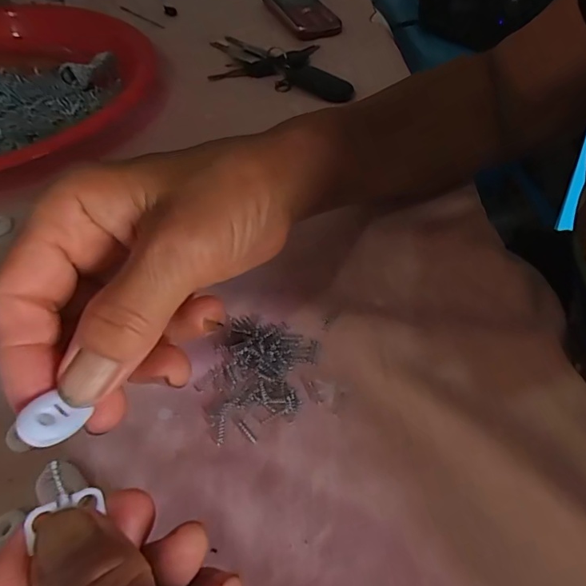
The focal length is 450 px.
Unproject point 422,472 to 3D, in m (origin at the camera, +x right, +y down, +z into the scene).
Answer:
(0.057, 0.076, 0.199)

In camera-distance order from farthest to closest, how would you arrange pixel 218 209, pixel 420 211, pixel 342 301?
pixel 420 211 > pixel 342 301 > pixel 218 209

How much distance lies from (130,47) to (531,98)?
13.64 inches

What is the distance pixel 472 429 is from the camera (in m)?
0.20

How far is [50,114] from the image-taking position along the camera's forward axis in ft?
1.20

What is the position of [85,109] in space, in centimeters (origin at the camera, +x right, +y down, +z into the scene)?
(-15.4, -14.3, 36.1)

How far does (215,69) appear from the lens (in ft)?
1.34

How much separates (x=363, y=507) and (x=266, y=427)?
2.14 inches

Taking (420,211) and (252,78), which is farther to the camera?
(252,78)

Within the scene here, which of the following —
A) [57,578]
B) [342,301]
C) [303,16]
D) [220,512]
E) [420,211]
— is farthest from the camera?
[303,16]

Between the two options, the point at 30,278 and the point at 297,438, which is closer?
the point at 30,278

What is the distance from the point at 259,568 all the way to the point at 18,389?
0.351ft

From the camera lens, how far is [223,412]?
0.736ft

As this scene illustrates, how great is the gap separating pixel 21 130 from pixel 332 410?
304mm

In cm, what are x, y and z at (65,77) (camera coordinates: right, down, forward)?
(-18.0, -17.7, 38.2)

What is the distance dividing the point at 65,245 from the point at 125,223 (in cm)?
2.1

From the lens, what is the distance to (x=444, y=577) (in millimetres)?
179

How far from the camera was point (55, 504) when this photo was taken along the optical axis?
143mm

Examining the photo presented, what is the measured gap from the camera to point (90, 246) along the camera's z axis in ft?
0.58

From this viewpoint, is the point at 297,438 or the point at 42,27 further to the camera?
the point at 42,27

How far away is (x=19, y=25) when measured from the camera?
0.43m

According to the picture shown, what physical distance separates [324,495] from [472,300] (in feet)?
0.41

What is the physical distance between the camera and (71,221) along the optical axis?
0.17 metres
